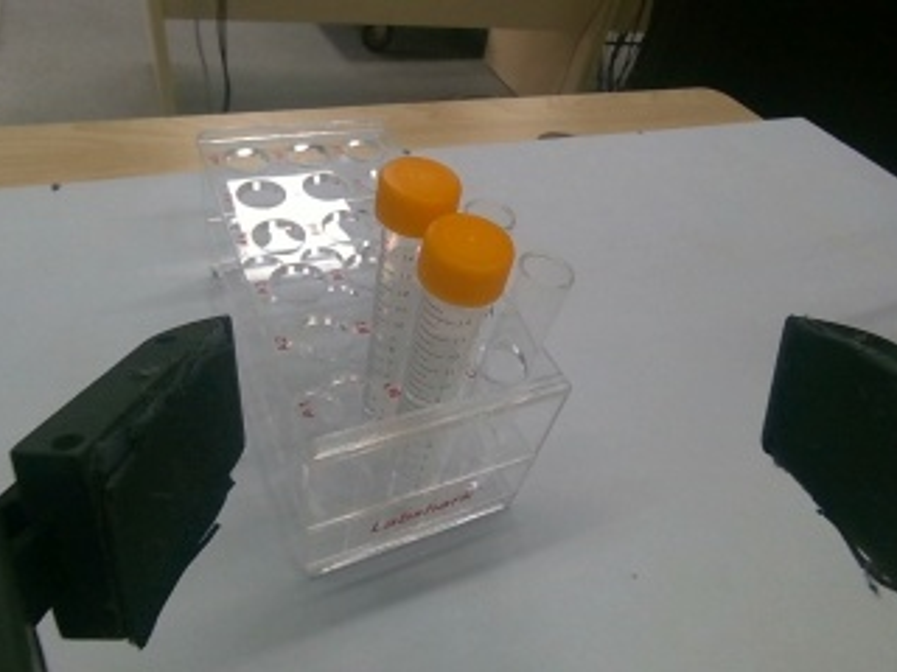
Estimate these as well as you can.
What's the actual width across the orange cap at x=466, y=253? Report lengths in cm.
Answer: Best guess: 2.0 centimetres.
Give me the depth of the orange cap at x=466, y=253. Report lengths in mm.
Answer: Looks like 132 millimetres.
